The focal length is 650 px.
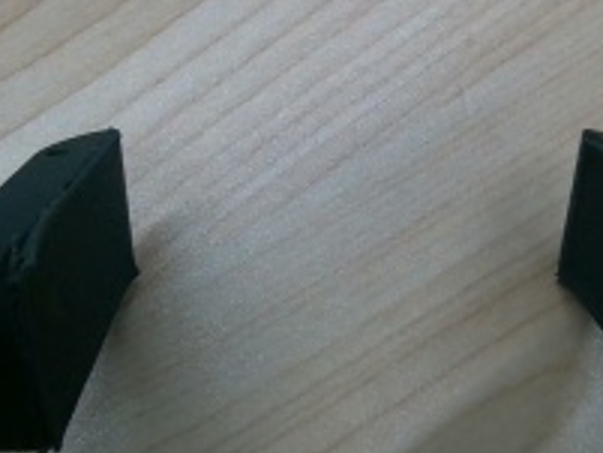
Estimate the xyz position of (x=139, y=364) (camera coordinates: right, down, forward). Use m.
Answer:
(-0.024, 0.020, 0.098)

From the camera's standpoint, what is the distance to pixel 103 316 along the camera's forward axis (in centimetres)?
8.4

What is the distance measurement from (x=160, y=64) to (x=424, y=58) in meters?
0.049

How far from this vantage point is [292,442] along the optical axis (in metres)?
0.094

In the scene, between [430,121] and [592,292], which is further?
[430,121]

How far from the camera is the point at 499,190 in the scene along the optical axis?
109 millimetres

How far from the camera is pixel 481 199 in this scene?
10.8 centimetres

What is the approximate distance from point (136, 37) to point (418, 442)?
0.086 m

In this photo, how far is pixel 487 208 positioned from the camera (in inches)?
4.24

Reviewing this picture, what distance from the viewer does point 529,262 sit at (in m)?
0.104

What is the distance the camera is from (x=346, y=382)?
0.319ft

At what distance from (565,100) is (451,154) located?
0.081ft

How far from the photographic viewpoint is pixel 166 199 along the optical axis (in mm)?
108

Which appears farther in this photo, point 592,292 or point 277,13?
point 277,13

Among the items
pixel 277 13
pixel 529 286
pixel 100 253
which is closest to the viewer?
pixel 100 253

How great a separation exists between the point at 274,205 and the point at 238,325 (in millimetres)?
21

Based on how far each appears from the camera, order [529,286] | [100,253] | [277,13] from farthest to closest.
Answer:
[277,13] > [529,286] > [100,253]

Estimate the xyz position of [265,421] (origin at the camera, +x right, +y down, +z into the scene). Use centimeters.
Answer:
(-0.5, 2.8, 9.5)

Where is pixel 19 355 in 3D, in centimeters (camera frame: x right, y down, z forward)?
(-2.8, 1.3, 6.6)

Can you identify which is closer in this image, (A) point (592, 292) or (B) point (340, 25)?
(A) point (592, 292)

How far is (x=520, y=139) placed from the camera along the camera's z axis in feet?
0.370

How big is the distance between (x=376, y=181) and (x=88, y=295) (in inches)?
2.03
